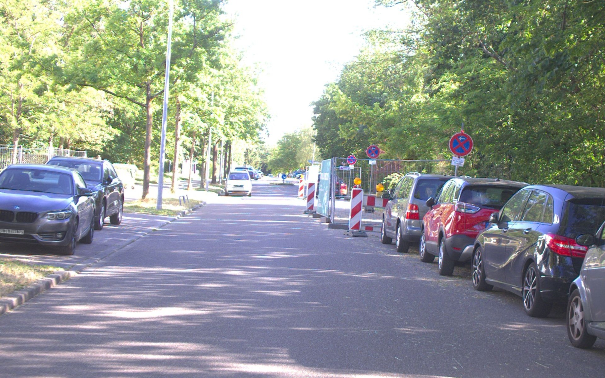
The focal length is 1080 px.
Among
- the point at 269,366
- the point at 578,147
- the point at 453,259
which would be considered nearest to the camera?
the point at 269,366

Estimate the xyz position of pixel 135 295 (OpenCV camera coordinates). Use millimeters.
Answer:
(-2001, 1335, 13090)

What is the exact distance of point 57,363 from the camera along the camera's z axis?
8579mm

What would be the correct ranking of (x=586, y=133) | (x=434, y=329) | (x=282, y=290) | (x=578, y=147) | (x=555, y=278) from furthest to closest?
(x=586, y=133), (x=578, y=147), (x=282, y=290), (x=555, y=278), (x=434, y=329)

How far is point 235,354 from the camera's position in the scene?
913 centimetres

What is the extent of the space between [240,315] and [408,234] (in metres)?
10.9

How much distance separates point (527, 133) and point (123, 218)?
1017cm

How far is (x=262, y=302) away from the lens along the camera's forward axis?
41.5 feet

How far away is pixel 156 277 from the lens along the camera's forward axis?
15232mm

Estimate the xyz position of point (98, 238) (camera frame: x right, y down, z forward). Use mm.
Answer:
(-3810, 1007, 20374)

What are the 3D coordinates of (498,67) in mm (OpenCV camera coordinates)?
(5598, -3324, 30617)

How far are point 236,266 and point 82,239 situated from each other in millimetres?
2570

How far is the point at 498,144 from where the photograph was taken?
2973 cm

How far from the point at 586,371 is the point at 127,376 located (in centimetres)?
379

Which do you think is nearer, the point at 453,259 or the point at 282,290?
the point at 282,290

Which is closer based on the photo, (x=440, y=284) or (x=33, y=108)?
(x=440, y=284)

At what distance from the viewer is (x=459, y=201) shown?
17.6 metres

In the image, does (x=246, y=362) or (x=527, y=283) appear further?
(x=527, y=283)

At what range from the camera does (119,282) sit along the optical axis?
14.5m

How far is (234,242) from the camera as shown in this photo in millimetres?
22749

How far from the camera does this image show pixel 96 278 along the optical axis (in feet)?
48.8

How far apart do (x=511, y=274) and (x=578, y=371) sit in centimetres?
483

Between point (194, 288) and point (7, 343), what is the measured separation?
4.61 meters
